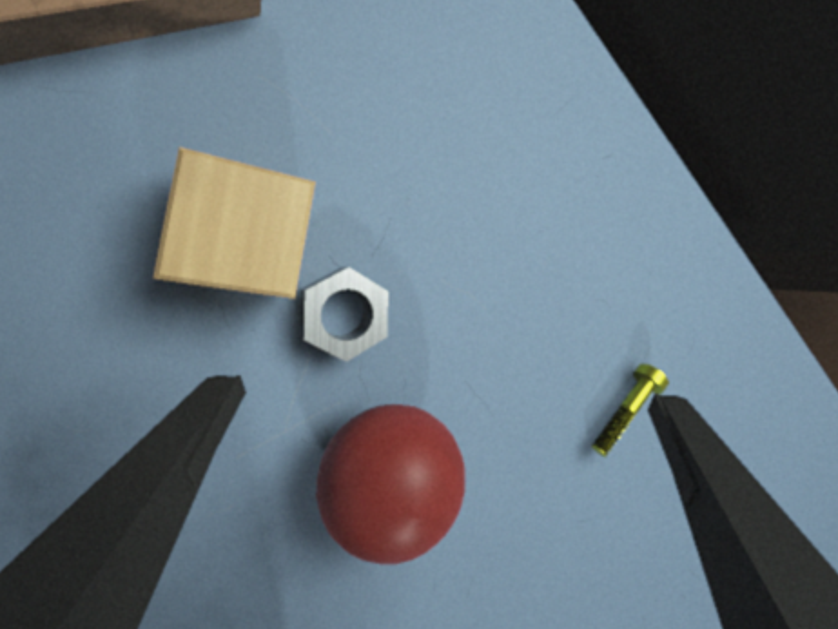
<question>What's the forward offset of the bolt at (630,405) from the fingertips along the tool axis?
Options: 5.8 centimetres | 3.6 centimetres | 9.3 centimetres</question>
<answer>9.3 centimetres</answer>
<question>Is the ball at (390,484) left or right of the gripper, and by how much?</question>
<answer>2.0 centimetres to the left</answer>
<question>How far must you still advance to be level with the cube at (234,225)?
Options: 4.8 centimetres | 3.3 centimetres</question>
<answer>4.8 centimetres</answer>
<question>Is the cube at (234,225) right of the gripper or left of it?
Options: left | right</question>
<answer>left</answer>
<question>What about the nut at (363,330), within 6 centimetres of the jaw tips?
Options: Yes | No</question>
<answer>No</answer>
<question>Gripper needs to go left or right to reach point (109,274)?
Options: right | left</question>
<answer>left</answer>
